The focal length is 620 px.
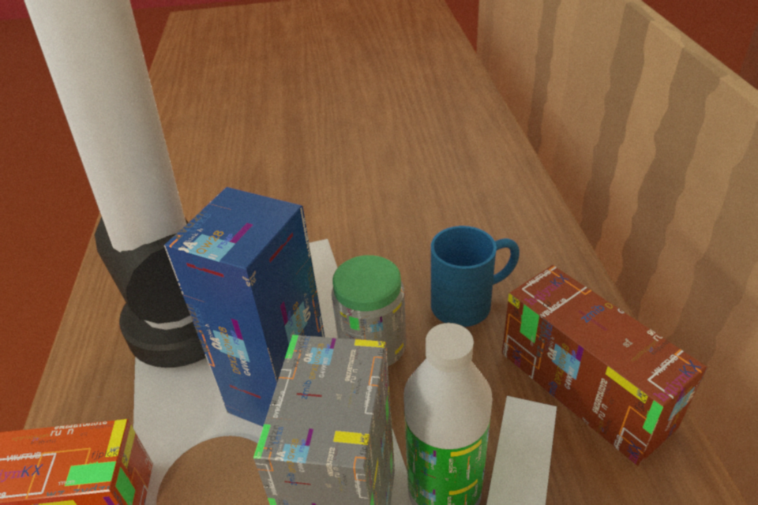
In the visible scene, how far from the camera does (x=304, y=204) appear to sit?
830 millimetres

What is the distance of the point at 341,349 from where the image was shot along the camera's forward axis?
1.366 ft

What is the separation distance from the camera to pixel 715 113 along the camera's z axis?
2.125 ft

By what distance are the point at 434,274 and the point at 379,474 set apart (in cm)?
24.8

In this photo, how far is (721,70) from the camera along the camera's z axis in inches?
25.41

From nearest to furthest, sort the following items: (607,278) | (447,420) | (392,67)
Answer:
(447,420) → (607,278) → (392,67)

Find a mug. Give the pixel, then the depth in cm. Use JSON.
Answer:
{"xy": [469, 284], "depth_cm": 61.0}

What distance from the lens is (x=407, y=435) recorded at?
45.0 centimetres

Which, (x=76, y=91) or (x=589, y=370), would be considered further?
(x=589, y=370)

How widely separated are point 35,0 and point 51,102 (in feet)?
9.03

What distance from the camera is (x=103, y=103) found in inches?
18.37

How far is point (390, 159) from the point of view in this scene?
901 millimetres

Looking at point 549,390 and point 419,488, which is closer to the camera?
point 419,488

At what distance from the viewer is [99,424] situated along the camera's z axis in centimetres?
50.1

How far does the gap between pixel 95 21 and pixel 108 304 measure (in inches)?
14.52

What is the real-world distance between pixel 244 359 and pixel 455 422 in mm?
190

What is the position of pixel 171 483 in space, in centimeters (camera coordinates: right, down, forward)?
(-17.9, 19.9, 53.1)

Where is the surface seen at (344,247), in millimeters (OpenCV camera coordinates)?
(-42, -6, 759)
